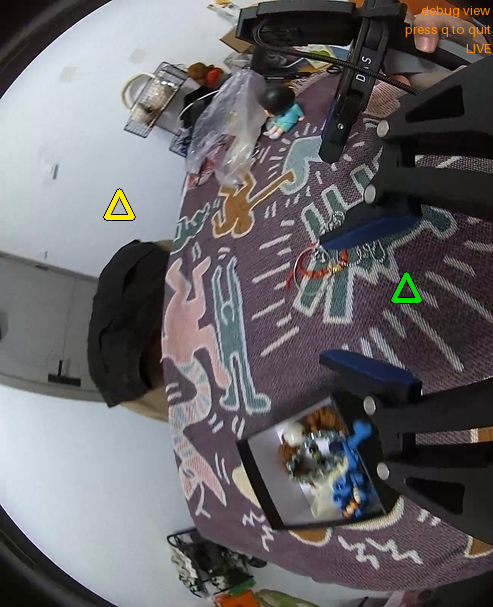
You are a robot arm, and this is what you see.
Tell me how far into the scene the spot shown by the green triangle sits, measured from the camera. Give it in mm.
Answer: About 169 mm.
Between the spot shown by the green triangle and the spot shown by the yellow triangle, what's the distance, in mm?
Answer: About 1252 mm.
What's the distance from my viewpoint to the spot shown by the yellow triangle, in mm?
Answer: About 950 mm.
